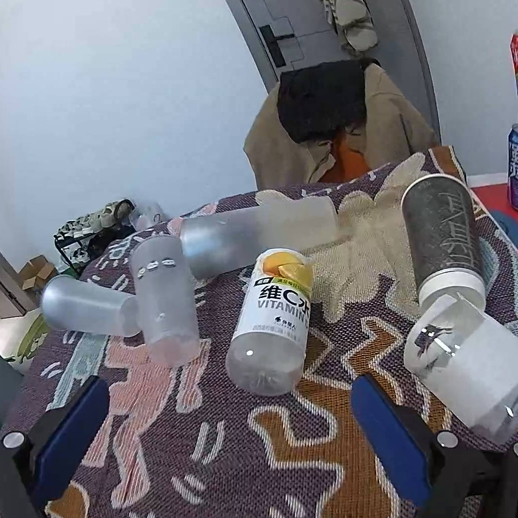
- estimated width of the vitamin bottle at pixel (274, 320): 5.7 cm
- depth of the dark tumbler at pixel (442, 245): 20.9 cm
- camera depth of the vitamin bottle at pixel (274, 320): 23.4 cm
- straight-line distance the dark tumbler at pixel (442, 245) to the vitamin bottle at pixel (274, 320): 15.7 cm
